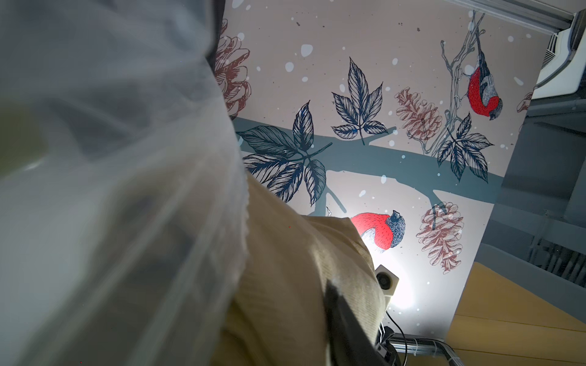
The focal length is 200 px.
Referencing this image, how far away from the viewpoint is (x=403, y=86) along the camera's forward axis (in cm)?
58.8

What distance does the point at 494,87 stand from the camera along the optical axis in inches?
23.97

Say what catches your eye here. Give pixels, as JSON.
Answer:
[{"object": "mustard cloth", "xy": [286, 285]}]

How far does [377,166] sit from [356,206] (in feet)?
0.428

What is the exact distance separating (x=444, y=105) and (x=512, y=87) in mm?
216

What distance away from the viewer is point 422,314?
2.394ft

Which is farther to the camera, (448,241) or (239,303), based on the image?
(448,241)

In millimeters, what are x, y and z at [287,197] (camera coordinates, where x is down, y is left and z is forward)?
(52, 11, 622)

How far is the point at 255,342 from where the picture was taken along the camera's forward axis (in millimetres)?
62

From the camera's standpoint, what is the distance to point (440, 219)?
67.2cm

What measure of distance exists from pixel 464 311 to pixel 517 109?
0.856 m

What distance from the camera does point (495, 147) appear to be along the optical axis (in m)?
0.642

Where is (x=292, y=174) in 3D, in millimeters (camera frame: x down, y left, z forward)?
(-13, -2, 611)

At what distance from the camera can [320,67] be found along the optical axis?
56.4cm

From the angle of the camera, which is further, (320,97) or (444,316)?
(444,316)

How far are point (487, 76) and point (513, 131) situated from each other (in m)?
0.190

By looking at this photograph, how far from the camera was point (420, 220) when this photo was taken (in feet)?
2.190

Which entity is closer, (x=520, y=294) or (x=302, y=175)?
(x=302, y=175)
